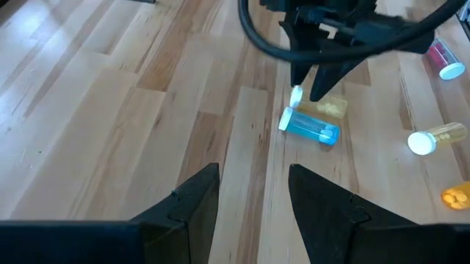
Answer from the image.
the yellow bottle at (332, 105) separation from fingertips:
22.5 centimetres
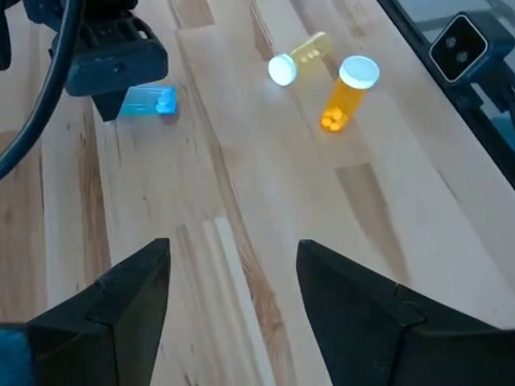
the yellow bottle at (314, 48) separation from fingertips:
28.2 centimetres
